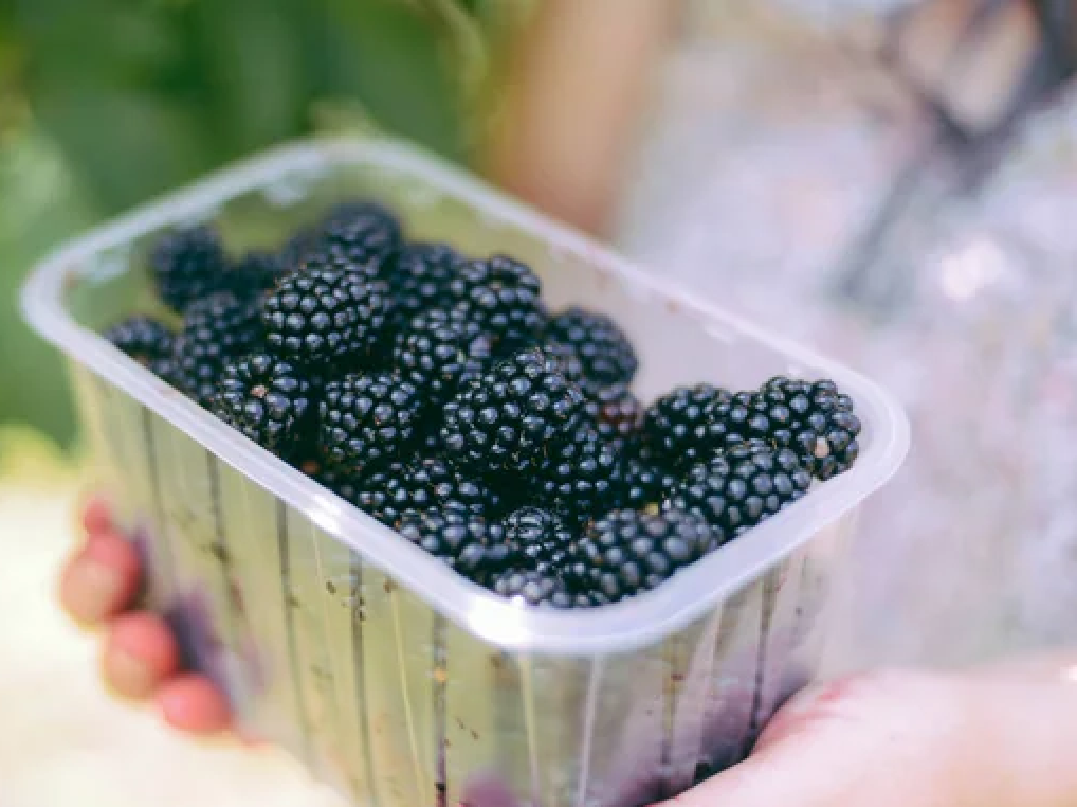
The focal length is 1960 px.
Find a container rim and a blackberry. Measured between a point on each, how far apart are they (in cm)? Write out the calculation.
Container rim: at (403, 551), depth ≈ 36.2 cm
Blackberry: at (794, 422), depth ≈ 38.2 cm
Offset in the image plane ≈ 7.9 cm
Depth offset = 38.2 − 36.2 = 2.0 cm
Straight-line distance = √(offset in the image plane² + depth offset²) = √(7.9² + 2.0²) = 8.1 cm
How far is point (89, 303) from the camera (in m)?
0.456
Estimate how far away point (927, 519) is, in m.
0.471
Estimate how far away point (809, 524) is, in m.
0.368
